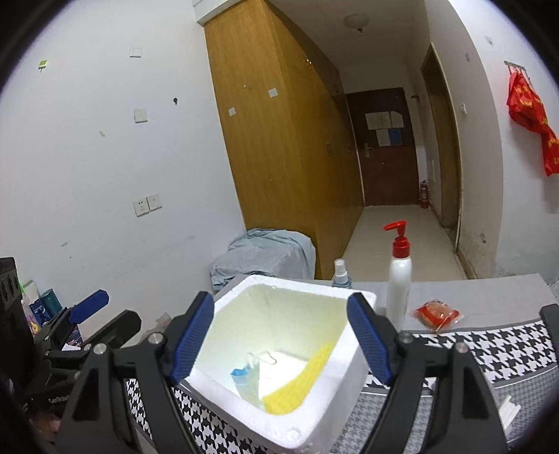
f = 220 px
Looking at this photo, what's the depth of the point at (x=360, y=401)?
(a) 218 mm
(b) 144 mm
(a)
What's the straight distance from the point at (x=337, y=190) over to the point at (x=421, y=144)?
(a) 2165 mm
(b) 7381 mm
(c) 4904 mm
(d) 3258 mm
(a)
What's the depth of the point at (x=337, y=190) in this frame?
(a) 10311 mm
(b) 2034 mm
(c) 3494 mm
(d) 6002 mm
(b)
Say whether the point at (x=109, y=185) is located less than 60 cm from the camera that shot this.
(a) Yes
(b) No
(b)
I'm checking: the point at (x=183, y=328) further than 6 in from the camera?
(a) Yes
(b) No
(b)
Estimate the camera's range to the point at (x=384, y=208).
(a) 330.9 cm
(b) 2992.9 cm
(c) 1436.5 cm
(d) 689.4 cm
(a)
